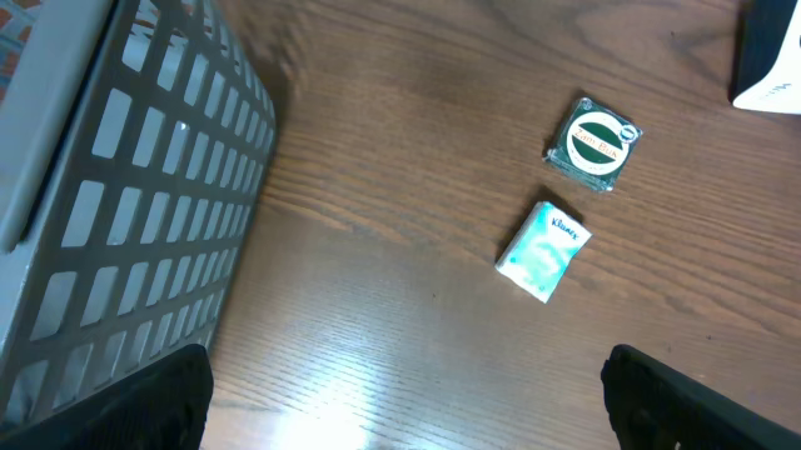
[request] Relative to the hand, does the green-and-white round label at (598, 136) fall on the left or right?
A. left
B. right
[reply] B
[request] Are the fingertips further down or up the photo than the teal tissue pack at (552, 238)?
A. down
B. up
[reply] A
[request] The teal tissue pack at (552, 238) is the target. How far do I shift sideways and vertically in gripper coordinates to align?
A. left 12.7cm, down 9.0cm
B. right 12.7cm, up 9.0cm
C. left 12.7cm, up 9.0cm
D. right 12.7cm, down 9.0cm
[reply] D
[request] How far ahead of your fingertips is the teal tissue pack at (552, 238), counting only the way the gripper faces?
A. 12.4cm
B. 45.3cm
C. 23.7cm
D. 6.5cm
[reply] C
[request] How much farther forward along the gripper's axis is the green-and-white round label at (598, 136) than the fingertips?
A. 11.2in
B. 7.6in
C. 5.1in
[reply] A
